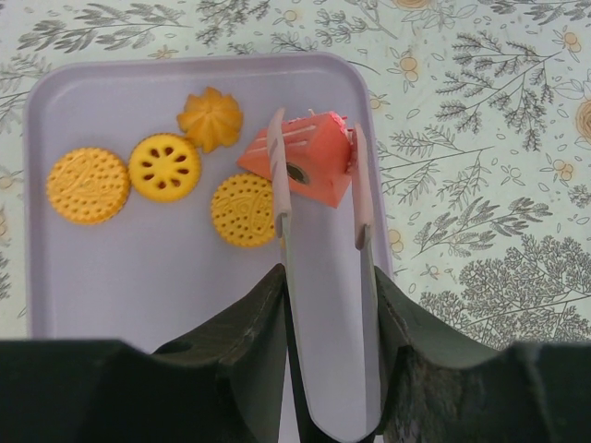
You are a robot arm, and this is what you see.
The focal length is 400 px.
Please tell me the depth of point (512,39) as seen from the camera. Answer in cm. Roughly 29.8 centimeters
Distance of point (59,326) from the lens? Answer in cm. Roughly 25.5 centimeters
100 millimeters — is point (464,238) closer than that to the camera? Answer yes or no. No
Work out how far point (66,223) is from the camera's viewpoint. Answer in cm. Roughly 26.4 centimeters
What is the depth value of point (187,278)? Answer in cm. Roughly 26.1 centimeters
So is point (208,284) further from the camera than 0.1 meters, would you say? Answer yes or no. Yes
